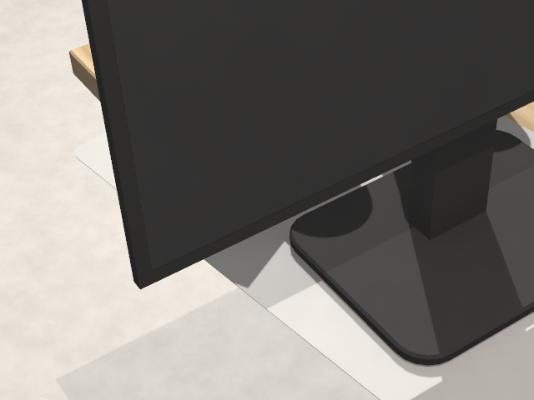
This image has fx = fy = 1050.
The camera sees the spot at 399,338 at a depth of 69.8 cm.
From the lens, the spot at 512,289 is about 72.7 cm away.
The spot at 512,289 and the spot at 120,217 are 155.1 cm apart.
Measured in 3D, the distance from the spot at 148,32 to the spot at 399,338 is 29.4 cm.
Along the camera's viewing axis, the spot at 319,210 is 79.8 cm out.
